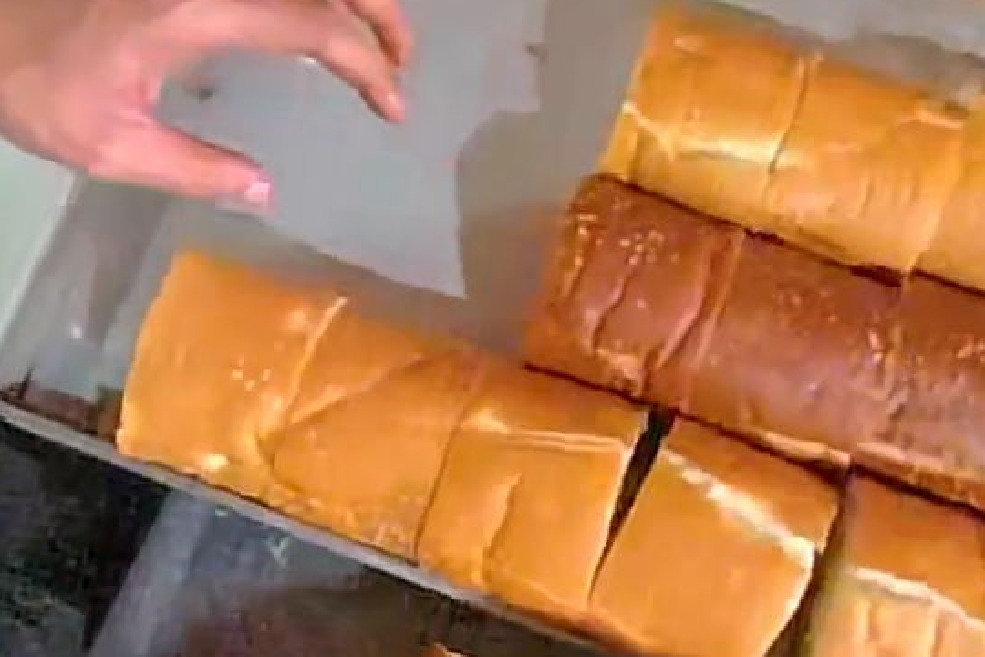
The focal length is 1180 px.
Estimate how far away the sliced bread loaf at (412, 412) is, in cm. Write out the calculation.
Endpoints: (138, 332), (613, 520)
Physical span: about 21.0 cm
Span in pixels = sqrt((613 - 138)^2 + (520 - 332)^2) = 511 px
Distance = focal length * physical span / span in pixels = 1180 * 21.0 / 511 = 48.5 cm
